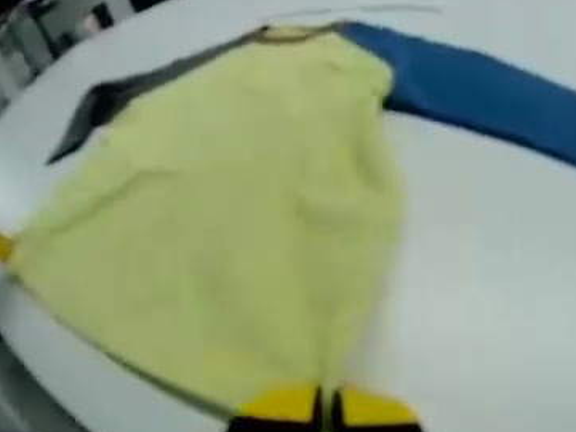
* **camera proximity the spot at (200, 320) vs the spot at (320, 370):** spot at (320, 370)
* **camera proximity the spot at (405, 154) vs the spot at (378, 280):** spot at (378, 280)
* **camera proximity the spot at (557, 98) vs the spot at (415, 260):** spot at (415, 260)
